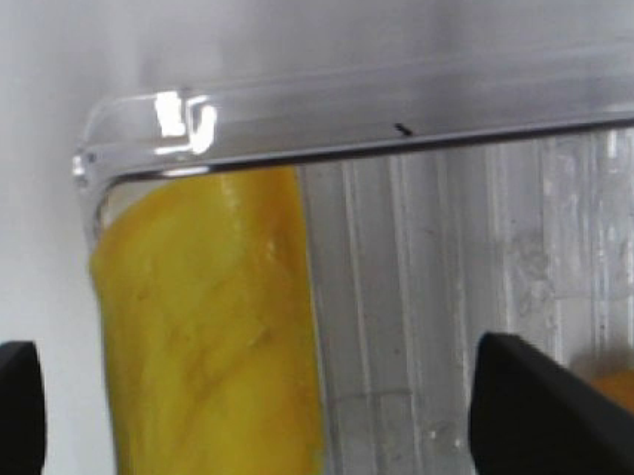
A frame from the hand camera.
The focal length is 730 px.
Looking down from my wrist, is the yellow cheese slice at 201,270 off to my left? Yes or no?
yes
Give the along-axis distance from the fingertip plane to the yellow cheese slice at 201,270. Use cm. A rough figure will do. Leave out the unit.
4
